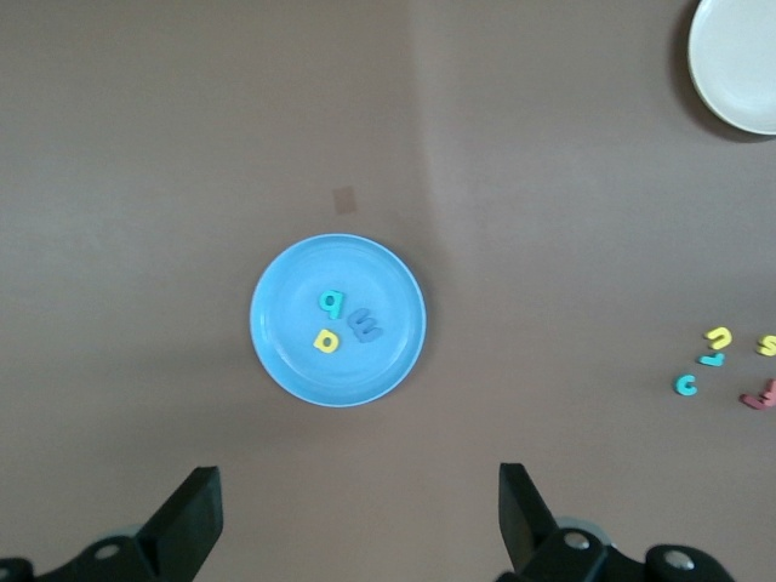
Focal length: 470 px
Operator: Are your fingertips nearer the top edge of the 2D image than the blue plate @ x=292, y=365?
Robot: No.
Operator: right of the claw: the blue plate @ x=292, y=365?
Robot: No.
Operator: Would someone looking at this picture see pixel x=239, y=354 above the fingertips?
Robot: Yes.
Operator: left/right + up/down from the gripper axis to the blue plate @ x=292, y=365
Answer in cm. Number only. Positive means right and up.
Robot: [-10.6, -5.2]
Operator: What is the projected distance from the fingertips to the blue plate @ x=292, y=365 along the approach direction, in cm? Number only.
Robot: 38.2
